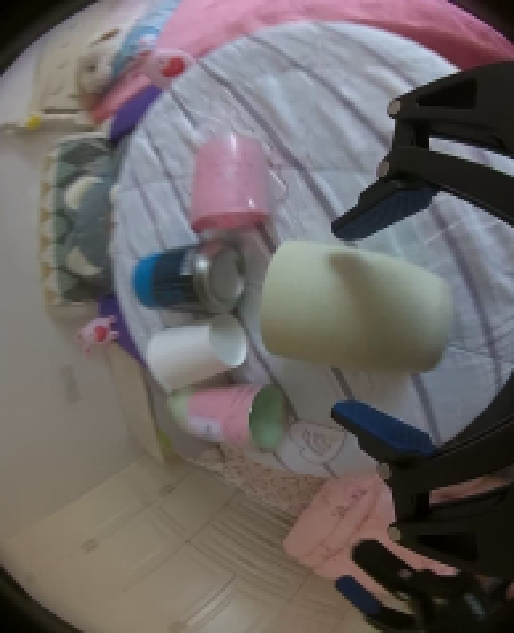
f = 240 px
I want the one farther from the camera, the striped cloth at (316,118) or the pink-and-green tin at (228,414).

pink-and-green tin

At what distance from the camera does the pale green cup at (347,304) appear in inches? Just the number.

4.6

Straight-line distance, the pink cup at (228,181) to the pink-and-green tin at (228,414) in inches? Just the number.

7.4

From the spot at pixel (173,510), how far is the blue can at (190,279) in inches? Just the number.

71.9

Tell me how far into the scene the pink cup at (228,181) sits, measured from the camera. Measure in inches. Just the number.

5.6

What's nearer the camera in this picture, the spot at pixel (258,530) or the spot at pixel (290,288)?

spot at pixel (290,288)

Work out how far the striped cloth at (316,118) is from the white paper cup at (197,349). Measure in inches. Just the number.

8.6

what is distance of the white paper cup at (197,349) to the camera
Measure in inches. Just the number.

8.1

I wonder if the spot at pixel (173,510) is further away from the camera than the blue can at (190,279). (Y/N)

Y

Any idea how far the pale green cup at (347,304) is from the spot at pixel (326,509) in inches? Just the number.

32.3

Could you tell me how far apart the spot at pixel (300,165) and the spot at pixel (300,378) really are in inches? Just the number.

7.2

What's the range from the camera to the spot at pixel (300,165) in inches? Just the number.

6.4

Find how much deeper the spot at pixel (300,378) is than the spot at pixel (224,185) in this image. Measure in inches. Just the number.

3.0

